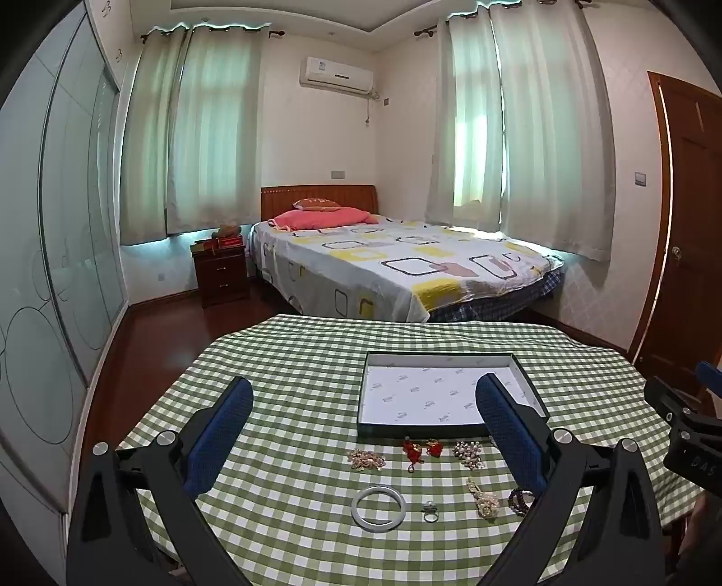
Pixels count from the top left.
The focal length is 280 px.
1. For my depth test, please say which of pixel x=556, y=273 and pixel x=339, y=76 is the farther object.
Pixel x=339, y=76.
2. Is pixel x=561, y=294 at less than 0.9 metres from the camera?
No.
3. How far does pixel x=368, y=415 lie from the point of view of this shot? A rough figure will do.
Around 0.4 metres.
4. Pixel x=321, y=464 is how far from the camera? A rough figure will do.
Around 0.3 metres.
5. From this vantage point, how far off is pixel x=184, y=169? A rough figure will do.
Around 1.8 metres.
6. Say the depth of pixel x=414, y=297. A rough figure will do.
Around 0.8 metres.
